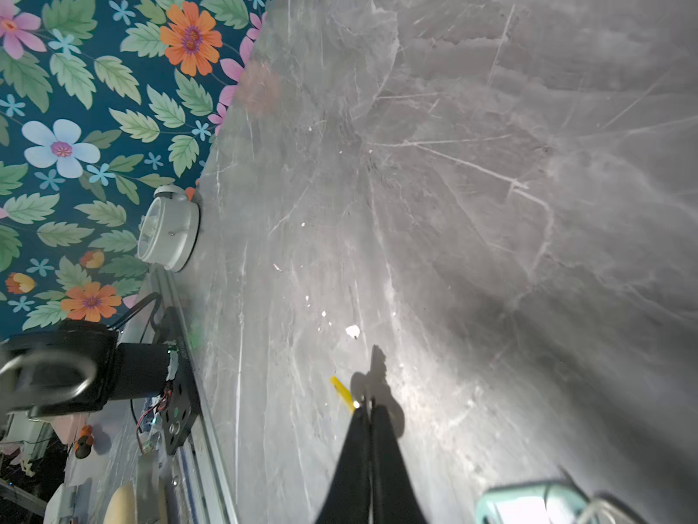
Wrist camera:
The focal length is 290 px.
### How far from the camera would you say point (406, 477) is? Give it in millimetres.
About 65 millimetres from the camera.

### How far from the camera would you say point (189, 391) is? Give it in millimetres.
About 366 millimetres from the camera.

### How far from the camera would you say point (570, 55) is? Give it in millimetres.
About 146 millimetres from the camera.

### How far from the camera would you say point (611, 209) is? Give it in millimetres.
About 122 millimetres from the camera.

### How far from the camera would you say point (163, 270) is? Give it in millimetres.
About 582 millimetres from the camera.

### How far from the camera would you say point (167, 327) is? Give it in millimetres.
About 461 millimetres from the camera.

